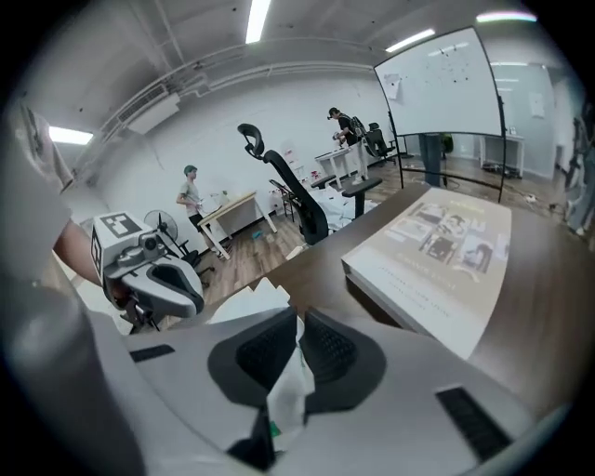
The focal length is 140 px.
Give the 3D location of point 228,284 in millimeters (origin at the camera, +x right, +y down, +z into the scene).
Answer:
(-925, 584, 1597)

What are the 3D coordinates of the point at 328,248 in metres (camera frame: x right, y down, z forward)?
(0.053, 0.020, 0.272)

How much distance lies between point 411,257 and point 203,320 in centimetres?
36.9

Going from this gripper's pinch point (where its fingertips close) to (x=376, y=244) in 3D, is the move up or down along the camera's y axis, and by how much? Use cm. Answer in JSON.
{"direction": "up", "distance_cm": 4.4}

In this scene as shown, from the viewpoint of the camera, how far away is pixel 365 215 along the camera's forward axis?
0.317m

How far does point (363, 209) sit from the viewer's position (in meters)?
0.754

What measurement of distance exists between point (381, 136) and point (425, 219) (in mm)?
4141

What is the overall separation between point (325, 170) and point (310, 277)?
11.093ft

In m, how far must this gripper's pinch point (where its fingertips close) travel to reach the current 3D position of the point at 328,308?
0.088

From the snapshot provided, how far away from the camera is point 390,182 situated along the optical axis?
2305mm

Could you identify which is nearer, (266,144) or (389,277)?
(389,277)

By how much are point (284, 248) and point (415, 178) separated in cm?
260.3

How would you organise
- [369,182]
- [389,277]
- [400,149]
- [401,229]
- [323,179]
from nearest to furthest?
[389,277] < [401,229] < [369,182] < [323,179] < [400,149]

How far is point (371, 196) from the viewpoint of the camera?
6.897 feet

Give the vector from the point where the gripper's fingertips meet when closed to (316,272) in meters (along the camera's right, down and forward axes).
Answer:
(0.032, 0.005, 0.127)

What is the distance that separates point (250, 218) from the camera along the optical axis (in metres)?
2.916

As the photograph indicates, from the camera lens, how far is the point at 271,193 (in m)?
2.890

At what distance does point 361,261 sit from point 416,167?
3.723 m

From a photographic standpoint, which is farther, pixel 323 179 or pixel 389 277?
pixel 323 179

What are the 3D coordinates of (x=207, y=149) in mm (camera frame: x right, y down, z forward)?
(-1827, -1739, 2148)

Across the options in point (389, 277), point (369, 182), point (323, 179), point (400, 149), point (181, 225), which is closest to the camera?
point (389, 277)

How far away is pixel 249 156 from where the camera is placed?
248.7 cm

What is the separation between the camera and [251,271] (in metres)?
1.648

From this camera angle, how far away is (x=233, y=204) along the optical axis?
6.003ft

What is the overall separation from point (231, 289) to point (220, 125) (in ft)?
9.690

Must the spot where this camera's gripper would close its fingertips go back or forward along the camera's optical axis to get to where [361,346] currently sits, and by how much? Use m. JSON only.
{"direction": "back", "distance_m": 0.053}

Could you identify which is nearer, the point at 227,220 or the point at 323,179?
the point at 323,179
